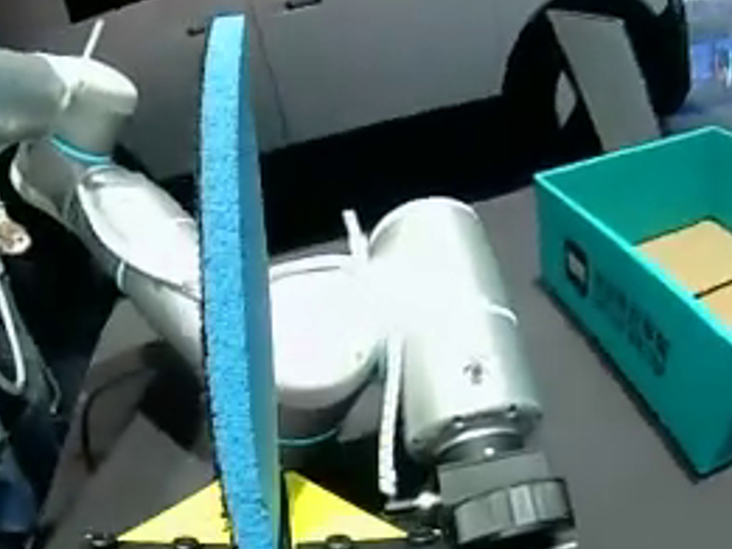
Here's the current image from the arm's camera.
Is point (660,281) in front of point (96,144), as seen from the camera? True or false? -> true
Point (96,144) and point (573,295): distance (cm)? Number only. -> 54.5
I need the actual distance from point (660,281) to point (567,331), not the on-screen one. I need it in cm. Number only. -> 20.4
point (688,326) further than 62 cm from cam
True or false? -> false
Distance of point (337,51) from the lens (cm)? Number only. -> 241.5
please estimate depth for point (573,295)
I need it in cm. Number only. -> 64.5
